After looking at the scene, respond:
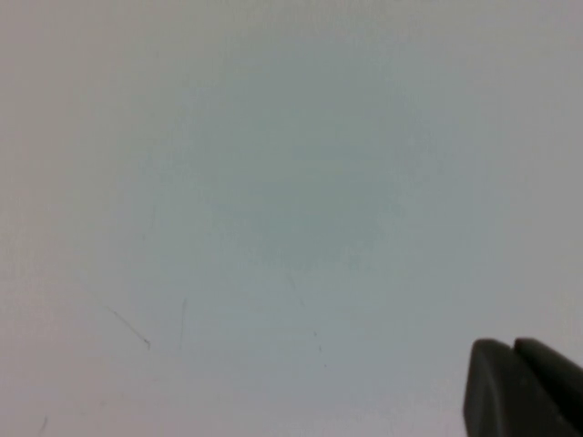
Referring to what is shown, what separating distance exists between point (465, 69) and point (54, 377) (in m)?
0.499

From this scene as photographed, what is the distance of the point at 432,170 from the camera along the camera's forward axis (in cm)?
53.5

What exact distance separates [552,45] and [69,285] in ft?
1.680

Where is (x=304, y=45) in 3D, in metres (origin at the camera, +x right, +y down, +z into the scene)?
(0.019, -0.165, 0.505)

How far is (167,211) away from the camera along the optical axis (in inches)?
21.01

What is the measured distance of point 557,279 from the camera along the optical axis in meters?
0.563

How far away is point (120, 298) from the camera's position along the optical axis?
55.1 cm

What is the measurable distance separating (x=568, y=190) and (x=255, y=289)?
0.324 meters

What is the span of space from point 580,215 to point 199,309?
392 millimetres

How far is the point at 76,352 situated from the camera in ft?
1.822

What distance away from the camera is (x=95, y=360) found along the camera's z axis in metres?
0.559

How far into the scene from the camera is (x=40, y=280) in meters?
0.541

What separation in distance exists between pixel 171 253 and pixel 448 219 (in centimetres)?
27.6

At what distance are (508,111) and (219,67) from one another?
0.899 feet

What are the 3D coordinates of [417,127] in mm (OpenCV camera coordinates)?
(127, -92, 525)

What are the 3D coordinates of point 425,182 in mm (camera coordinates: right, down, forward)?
(138, -41, 538)

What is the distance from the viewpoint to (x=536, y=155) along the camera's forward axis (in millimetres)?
535

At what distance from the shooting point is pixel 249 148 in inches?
20.67
